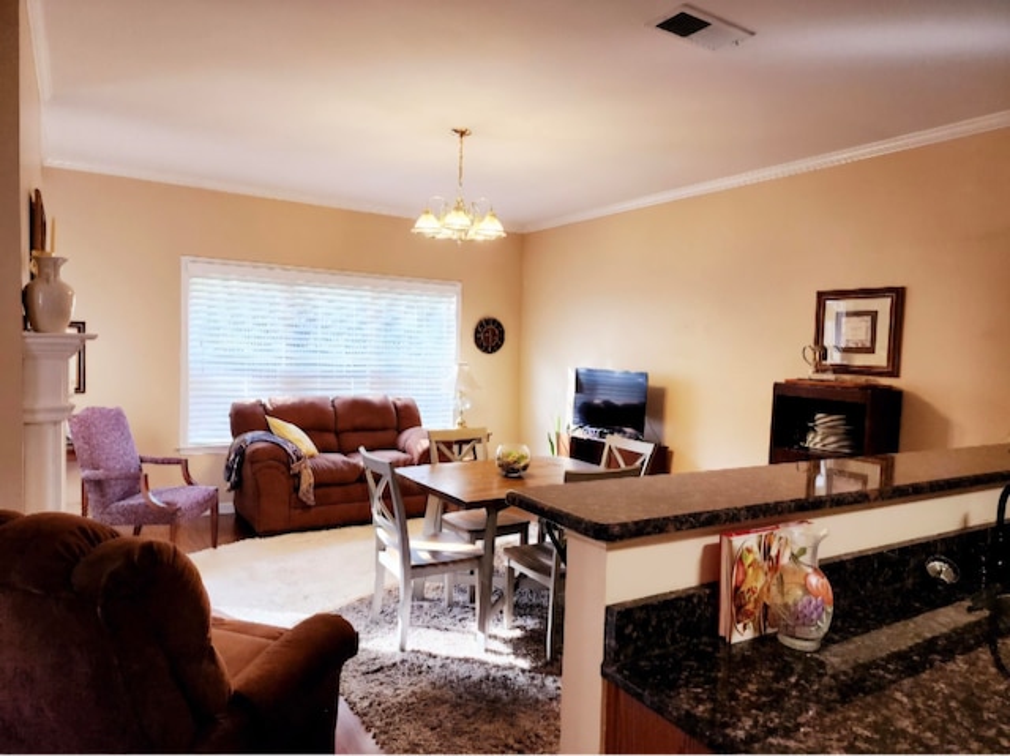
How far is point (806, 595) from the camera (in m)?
1.088
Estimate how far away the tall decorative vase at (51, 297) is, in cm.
238.3
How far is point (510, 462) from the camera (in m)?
3.518
